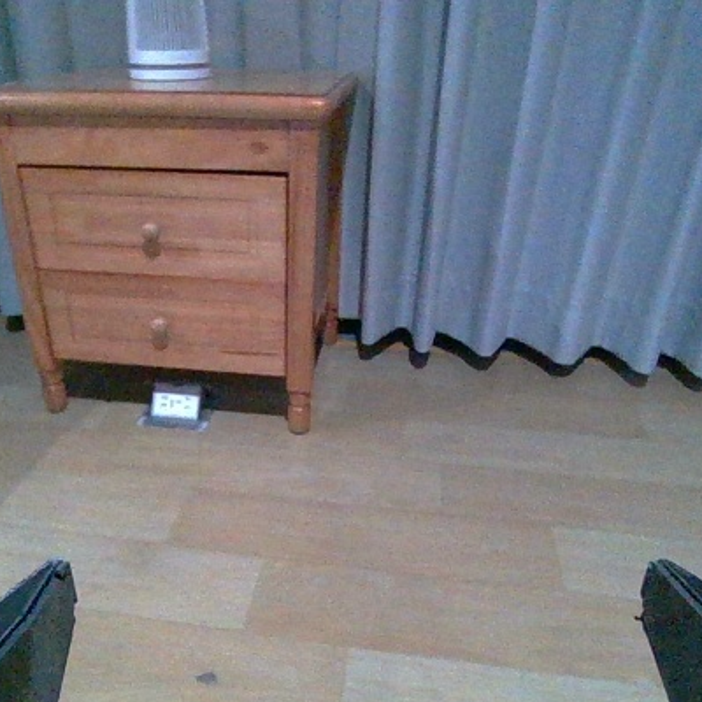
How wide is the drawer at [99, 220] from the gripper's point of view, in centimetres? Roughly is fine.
around 13 centimetres
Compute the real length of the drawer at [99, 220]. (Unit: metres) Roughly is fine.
around 0.35 metres
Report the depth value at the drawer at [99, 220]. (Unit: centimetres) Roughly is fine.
around 95 centimetres
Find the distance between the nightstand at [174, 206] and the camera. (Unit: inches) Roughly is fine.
around 36 inches
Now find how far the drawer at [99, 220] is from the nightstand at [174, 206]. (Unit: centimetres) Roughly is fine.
around 11 centimetres
